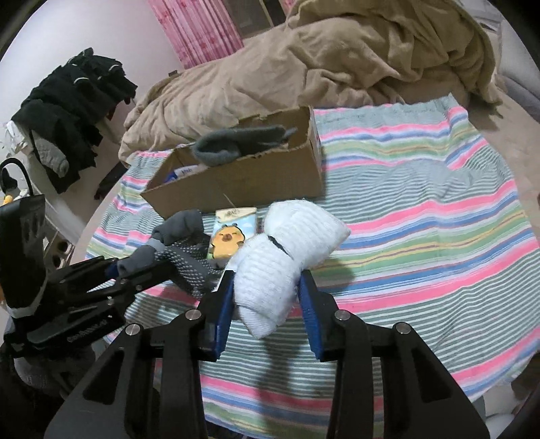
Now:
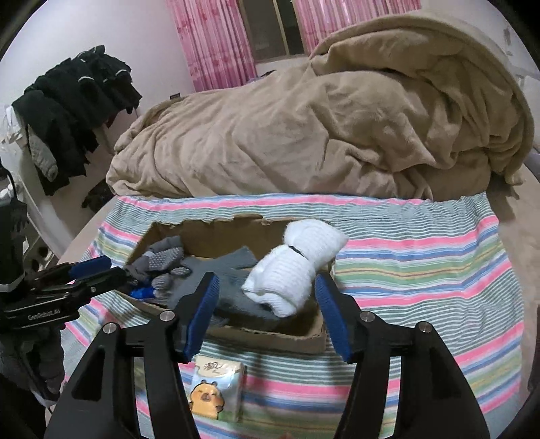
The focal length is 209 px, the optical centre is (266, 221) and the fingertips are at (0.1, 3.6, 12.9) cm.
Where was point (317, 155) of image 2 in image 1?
[299, 80]
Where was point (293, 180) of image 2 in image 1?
[284, 103]
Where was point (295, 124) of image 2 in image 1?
[279, 62]
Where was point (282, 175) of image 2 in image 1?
[275, 101]
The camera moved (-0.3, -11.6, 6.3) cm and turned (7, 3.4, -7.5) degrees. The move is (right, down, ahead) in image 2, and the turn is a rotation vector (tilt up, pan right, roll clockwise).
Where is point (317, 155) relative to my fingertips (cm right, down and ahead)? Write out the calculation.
In image 1: (299, 80)
Lens distortion: too large to triangulate
Estimated depth ~ 29.8 cm
Right of the camera ~ 7.7 cm
Down from the camera ~ -10.1 cm
Offset = (right, down, depth) - fingertips = (7.7, -10.1, 29.8) - (0.1, 3.6, 12.9) = (7.6, -13.7, 16.9) cm
If I closed now, would that point be between the fingertips? no
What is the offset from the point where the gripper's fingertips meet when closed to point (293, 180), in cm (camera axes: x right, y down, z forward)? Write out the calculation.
In image 1: (284, 103)
Lens distortion: too large to triangulate
Estimated depth ~ 32.6 cm
Right of the camera ~ 4.3 cm
Down from the camera ~ -6.6 cm
Offset = (right, down, depth) - fingertips = (4.3, -6.6, 32.6) - (0.1, 3.6, 12.9) = (4.2, -10.2, 19.7) cm
If I closed now, would that point be between the fingertips? no
